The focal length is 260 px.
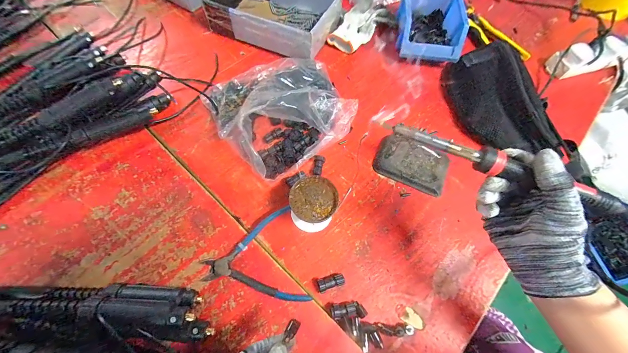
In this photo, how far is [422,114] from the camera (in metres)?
0.51

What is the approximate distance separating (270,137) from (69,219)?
32.8 cm

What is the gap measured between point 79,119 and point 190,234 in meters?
0.25

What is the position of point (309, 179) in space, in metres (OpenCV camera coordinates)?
(-0.006, 0.005, 0.374)

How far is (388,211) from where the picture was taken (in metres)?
0.42

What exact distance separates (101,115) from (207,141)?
6.26 inches

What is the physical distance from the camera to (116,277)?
365 millimetres

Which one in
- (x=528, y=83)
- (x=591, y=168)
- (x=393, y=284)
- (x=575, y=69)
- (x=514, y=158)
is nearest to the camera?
(x=514, y=158)

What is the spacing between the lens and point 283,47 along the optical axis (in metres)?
0.54

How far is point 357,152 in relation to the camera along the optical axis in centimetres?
47.3

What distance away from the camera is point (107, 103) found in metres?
0.42

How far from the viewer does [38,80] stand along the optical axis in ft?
1.50

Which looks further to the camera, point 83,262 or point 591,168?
point 591,168

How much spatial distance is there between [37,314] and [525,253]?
50.8cm

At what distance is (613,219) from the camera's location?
3.758ft

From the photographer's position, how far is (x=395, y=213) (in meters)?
0.42

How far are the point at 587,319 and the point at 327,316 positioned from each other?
0.863 feet

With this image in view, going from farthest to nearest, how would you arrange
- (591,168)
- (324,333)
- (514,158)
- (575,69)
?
(591,168)
(575,69)
(324,333)
(514,158)

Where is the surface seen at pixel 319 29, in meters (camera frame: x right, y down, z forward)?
(0.011, -0.289, 0.521)

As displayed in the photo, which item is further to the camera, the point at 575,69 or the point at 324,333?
the point at 575,69

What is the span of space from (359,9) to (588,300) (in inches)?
25.41

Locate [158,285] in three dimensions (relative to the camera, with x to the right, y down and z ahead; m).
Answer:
(-0.212, 0.148, 0.360)

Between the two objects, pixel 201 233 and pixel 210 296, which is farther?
pixel 201 233
